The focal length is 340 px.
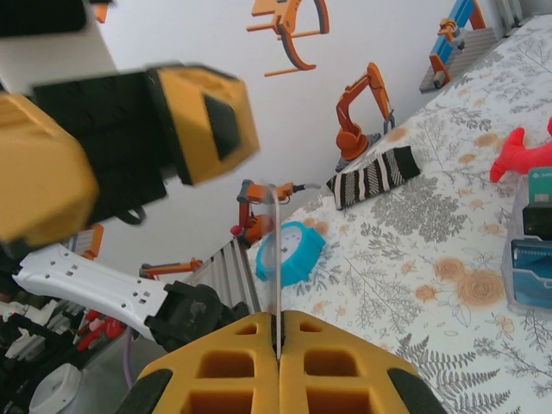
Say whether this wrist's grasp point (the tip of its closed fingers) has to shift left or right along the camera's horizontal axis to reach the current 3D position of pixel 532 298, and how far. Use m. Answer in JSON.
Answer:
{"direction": "right", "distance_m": 0.225}

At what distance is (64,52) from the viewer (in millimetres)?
156

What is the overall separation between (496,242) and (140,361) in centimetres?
61.8

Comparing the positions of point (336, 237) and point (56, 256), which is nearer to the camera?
point (56, 256)

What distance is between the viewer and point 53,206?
99mm

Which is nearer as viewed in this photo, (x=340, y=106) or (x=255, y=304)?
(x=255, y=304)

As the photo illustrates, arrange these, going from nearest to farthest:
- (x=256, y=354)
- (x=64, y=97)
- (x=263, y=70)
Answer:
(x=256, y=354) → (x=64, y=97) → (x=263, y=70)

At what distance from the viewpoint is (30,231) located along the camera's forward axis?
0.102m

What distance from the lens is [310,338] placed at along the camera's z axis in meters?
0.075

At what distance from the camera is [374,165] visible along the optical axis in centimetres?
59.5

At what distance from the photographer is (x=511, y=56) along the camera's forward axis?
0.586 meters

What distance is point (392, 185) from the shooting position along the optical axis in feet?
1.766

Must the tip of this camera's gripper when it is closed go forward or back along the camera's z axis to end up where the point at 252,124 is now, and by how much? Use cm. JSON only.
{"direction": "forward", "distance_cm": 4.5}

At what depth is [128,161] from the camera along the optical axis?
177 millimetres

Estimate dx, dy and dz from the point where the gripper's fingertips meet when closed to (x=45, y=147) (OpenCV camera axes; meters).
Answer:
(-0.065, -0.050, 0.000)

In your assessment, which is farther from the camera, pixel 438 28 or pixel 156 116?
pixel 438 28

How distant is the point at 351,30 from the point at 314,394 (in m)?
0.708

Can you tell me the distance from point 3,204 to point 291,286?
0.467 metres

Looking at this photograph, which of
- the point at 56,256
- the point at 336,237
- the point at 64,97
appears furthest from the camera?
the point at 336,237

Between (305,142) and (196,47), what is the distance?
0.278 metres

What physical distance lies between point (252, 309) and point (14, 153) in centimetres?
50.2

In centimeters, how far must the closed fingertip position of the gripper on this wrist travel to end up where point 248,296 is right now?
51.4

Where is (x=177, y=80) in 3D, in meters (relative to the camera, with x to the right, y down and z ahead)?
(-0.045, -0.057, 0.154)

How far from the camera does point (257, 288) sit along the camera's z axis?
591mm

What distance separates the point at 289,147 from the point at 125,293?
1.419 ft

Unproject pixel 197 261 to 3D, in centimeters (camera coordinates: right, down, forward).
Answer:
(-18.0, 12.6, 77.5)

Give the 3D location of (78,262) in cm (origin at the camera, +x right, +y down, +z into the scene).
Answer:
(-25.7, 7.3, 43.6)
